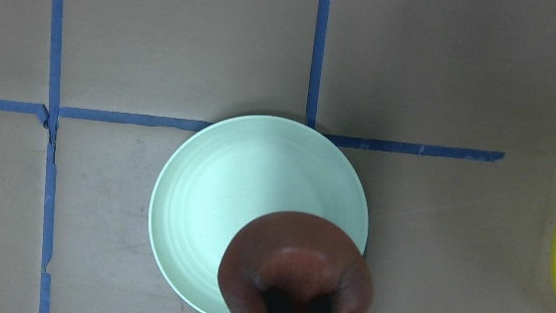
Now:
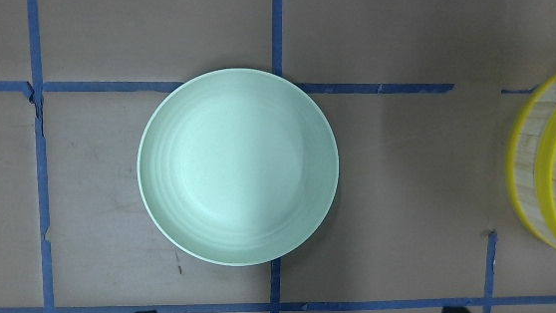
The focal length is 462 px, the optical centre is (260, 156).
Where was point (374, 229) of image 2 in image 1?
[398, 301]
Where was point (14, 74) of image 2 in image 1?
[30, 95]
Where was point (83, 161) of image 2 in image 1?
[93, 195]
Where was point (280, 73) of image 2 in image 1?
[313, 123]
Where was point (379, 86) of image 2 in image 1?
[420, 147]
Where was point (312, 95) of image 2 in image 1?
[345, 150]
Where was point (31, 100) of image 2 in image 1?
[45, 124]
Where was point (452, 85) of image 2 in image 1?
[503, 153]
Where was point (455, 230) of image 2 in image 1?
[488, 312]
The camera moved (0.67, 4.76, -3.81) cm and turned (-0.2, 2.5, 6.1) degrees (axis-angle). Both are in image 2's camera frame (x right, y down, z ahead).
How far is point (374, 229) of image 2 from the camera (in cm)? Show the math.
Match in image 1: (398, 301)
Lens distortion: small
Corrected for the turn = (398, 301) rotated by (0.2, -2.5, -6.1) degrees = (390, 283)
Parallax in y = 283 - 229 = 54 px
Pixels from centre = 283 - 156 = 127 px
Depth = (focal length * move down - pixels from centre * move ahead) / parallax = (462 * 4.76 - 127 * (-3.81)) / 54 = (2199.12 - (-483.87)) / 54 = 2682.99 / 54 = 49.7 cm
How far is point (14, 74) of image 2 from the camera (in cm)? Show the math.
Match in image 1: (30, 95)
Lens distortion: small
Corrected for the turn = (30, 95) rotated by (0.2, -2.5, -6.1) degrees = (-1, 118)
Parallax in y = 118 - 74 = 44 px
Pixels from centre = 118 - 156 = -38 px
Depth = (focal length * move down - pixels from centre * move ahead) / parallax = (462 * 4.76 - (-38) * (-3.81)) / 44 = (2199.12 - 144.78) / 44 = 2054.34 / 44 = 46.7 cm
